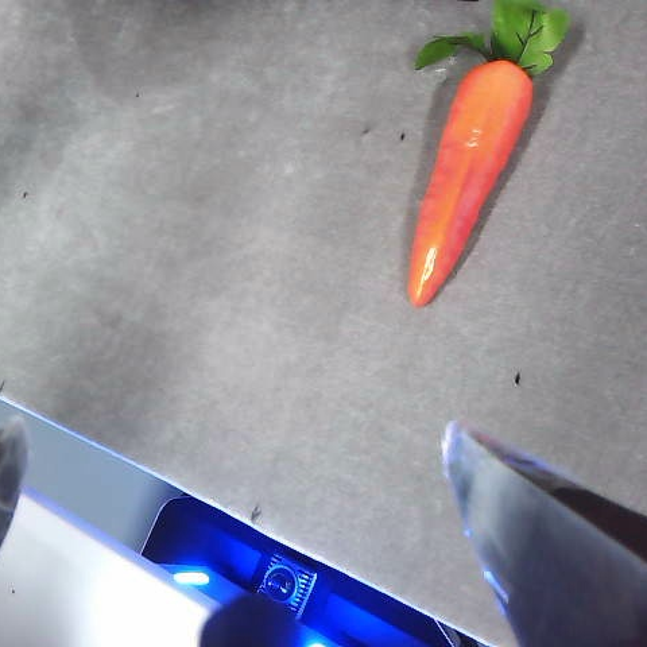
In the camera's picture, would you move the gripper up or down to point at the carrot at (465, 177)?
Up
remaining end effector advance to the carrot at (465, 177)?
8.7 in
sideways offset the carrot at (465, 177) vs gripper
Right by 4.8 in
